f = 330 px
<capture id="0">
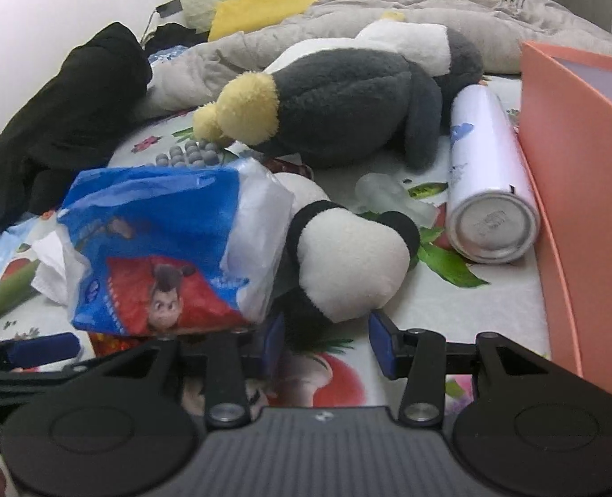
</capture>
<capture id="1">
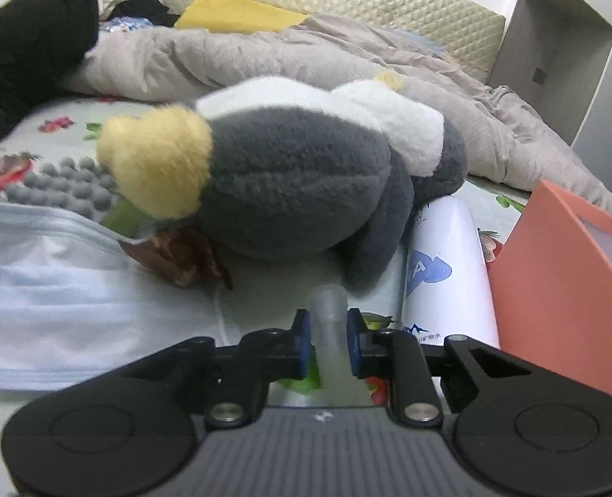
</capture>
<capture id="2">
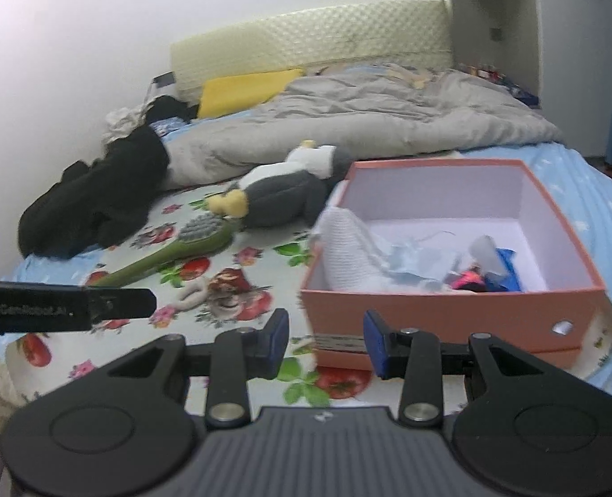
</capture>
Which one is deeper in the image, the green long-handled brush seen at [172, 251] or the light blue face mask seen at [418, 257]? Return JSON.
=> {"answer": "green long-handled brush"}
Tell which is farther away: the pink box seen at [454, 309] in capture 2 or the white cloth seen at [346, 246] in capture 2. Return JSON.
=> {"answer": "white cloth"}
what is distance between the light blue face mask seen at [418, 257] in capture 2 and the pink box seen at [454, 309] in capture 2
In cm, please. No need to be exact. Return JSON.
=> {"answer_cm": 14}
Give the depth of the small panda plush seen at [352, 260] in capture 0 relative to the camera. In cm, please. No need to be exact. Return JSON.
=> {"answer_cm": 16}
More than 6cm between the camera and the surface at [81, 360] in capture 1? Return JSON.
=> {"answer": true}
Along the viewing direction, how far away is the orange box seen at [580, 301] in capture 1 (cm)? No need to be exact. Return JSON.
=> {"answer_cm": 11}
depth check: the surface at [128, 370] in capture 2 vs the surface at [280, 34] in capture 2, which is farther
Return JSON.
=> {"answer": "surface at [280, 34] in capture 2"}
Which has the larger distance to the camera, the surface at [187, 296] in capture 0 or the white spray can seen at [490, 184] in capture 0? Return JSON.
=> {"answer": "white spray can seen at [490, 184] in capture 0"}
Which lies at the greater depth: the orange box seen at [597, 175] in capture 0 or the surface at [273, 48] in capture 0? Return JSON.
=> {"answer": "surface at [273, 48] in capture 0"}
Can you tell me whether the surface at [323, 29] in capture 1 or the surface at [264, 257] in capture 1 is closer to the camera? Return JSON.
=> {"answer": "surface at [264, 257] in capture 1"}
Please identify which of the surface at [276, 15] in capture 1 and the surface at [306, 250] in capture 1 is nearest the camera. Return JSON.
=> {"answer": "surface at [306, 250] in capture 1"}
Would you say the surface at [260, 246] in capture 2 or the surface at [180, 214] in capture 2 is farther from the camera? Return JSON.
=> {"answer": "surface at [180, 214] in capture 2"}
